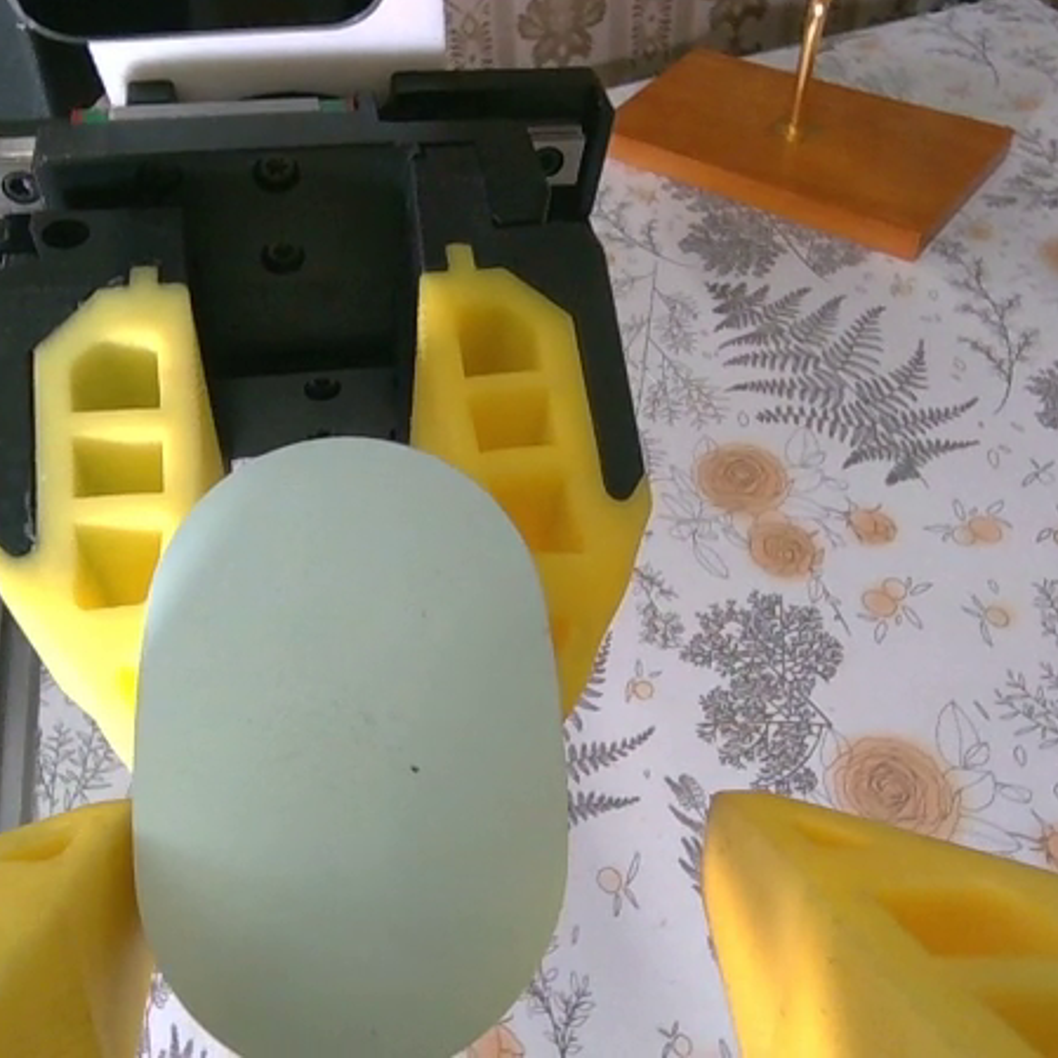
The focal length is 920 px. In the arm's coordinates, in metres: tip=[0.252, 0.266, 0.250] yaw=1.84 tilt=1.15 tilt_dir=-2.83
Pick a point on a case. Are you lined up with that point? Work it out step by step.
Case: pixel (347, 752)
Where the gripper would land if lowered straight down: (435, 842)
Gap right in the image: about -0.006 m
Gap up in the image: about 0.002 m
Image right, in the arm's axes = (cos(yaw), sin(yaw)) = (cos(1.84), sin(1.84)) = (-0.266, 0.964)
Image up, in the arm's axes = (-sin(yaw), cos(yaw)) = (-0.964, -0.266)
Move = gap right * image right + gap up * image up = -0.006 * (-0.266, 0.964) + 0.002 * (-0.964, -0.266) = (0.000, -0.006) m
Goal = tip + move = (0.252, 0.266) + (0.000, -0.006) = (0.252, 0.260) m
Length of the move = sqrt(0.000^2 + (-0.006)^2) = 0.006 m
Lined up (within 0.02 m)? 0.006 < 0.02, so yes
